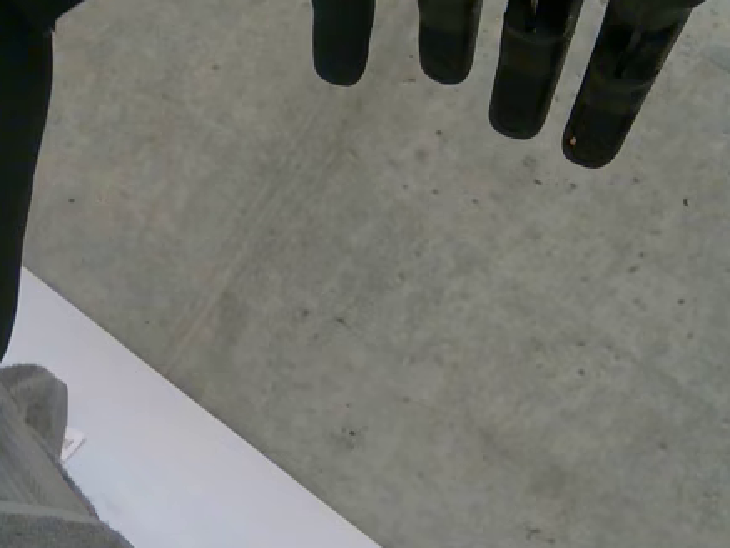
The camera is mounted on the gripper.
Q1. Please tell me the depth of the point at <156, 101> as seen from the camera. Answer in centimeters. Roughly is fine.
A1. Approximately 73 cm

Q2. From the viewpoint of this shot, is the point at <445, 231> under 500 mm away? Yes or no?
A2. No

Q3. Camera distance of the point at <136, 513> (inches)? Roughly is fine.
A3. Approximately 18 in

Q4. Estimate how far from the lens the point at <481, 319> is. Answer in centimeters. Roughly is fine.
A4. Approximately 66 cm

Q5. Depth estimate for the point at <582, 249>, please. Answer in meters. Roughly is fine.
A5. Approximately 0.64 m

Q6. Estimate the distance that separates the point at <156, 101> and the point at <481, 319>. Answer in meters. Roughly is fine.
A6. Approximately 0.43 m

